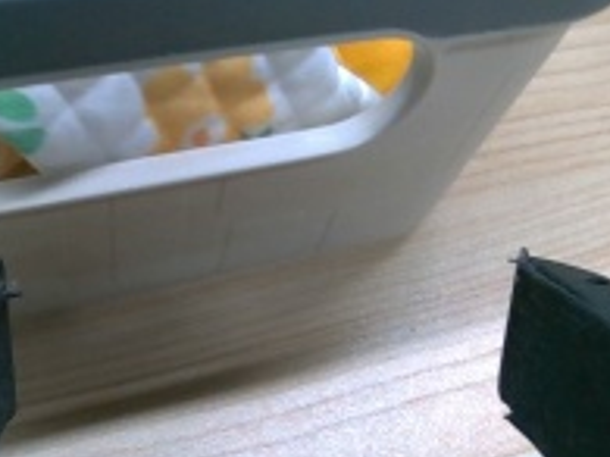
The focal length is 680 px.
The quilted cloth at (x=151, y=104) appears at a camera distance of 4 inches.
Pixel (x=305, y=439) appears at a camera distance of 6 inches.
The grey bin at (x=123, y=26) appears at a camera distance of 3 inches.
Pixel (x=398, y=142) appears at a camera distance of 5 inches.
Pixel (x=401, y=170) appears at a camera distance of 6 inches.
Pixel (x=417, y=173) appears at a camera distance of 6 inches.
